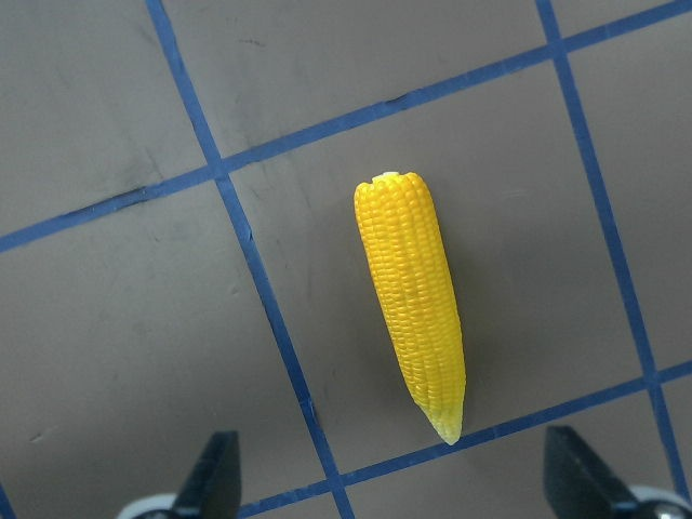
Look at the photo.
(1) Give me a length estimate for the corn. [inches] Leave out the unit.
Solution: 7.1
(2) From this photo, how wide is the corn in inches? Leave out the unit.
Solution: 1.8
